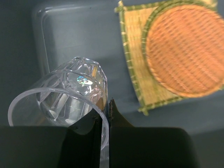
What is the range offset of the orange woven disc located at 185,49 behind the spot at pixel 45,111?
roughly 12.5 centimeters

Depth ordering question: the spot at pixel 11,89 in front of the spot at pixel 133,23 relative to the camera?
yes

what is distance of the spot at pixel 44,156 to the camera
roughly 2.9 centimeters

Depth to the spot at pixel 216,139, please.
roughly 30.5 centimeters

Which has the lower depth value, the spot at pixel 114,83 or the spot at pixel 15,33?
the spot at pixel 15,33

